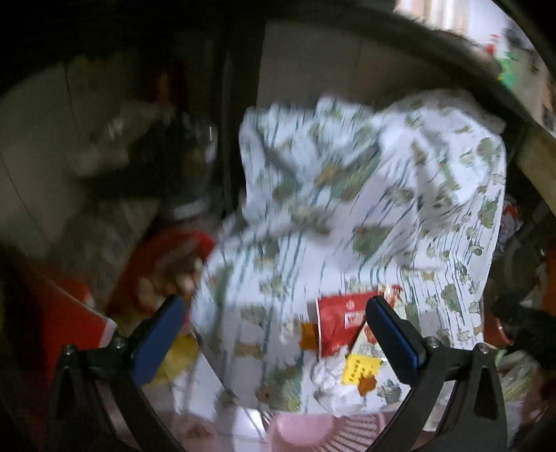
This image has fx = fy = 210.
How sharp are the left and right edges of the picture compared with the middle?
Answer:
Blurrier than the middle
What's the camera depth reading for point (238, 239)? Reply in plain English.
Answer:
The depth is 31.4 centimeters.
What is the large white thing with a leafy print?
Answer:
It is a patterned cloth draped over a surface.
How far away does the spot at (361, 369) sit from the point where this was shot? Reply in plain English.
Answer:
I'd estimate 24.5 centimeters.
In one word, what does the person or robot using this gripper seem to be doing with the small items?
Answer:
Sorting
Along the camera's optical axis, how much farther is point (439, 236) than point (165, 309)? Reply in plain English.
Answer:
28.9 centimeters farther.
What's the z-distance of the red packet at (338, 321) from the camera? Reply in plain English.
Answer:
I'd estimate 26.6 centimeters.
